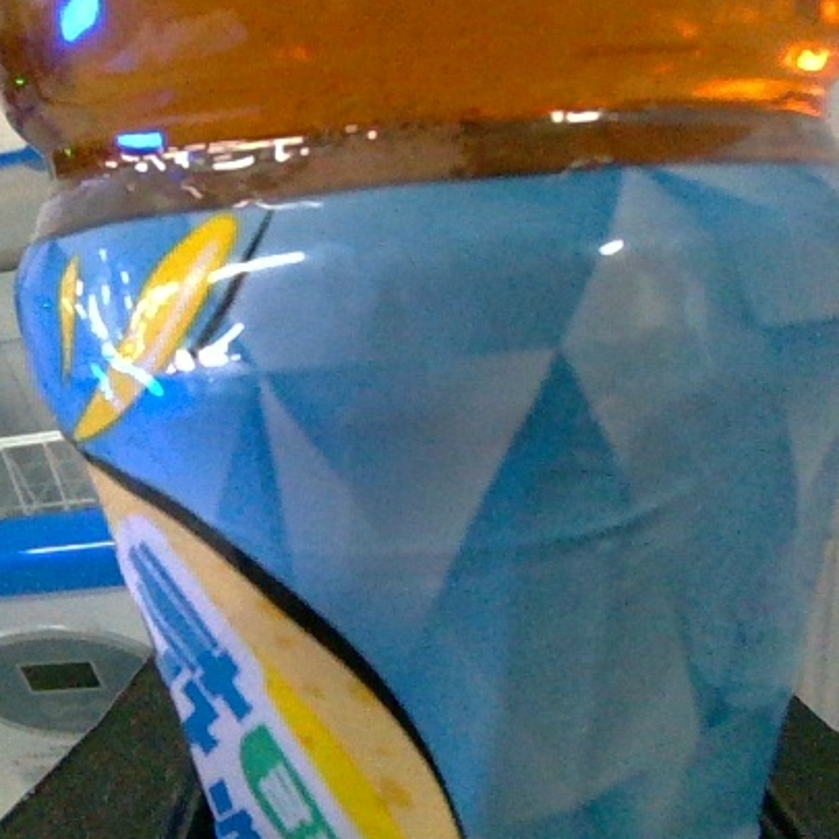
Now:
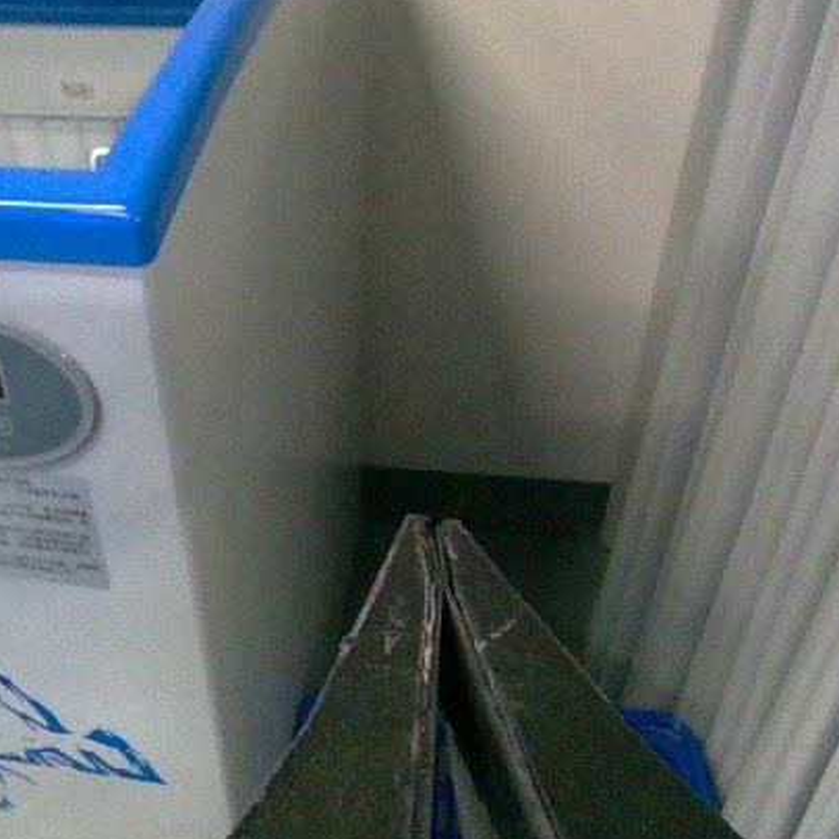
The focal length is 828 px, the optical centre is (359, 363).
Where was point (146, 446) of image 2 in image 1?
hidden
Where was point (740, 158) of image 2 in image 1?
hidden
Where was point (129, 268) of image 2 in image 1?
hidden
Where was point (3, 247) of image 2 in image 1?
[83, 580]
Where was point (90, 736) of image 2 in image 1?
out of view
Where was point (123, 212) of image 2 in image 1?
hidden
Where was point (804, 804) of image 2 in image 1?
out of view
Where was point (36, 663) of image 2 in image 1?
out of view
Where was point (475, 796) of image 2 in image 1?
on the gripper
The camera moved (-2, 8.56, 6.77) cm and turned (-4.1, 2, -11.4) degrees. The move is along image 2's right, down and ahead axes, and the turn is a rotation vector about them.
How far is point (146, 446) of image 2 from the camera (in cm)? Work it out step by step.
In image 1: hidden, so can't triangulate
Depth by eye ≈ 34.1 cm
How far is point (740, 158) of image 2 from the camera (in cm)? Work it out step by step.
In image 1: hidden, so can't triangulate
Depth by eye ≈ 63.3 cm
